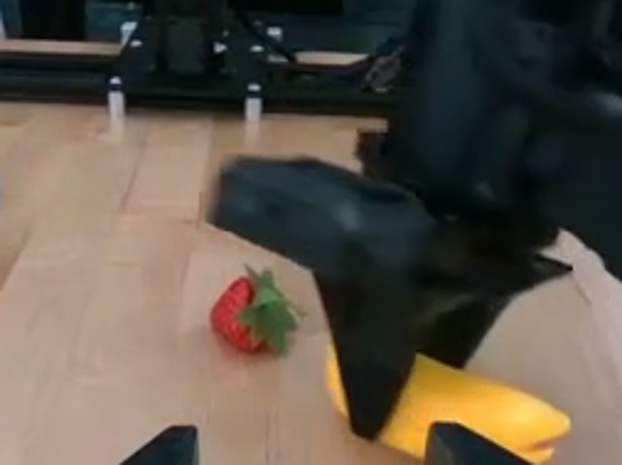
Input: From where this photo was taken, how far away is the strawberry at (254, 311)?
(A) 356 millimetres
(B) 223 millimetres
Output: A
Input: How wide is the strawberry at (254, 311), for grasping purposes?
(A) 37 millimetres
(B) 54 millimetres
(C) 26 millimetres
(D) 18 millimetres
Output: A
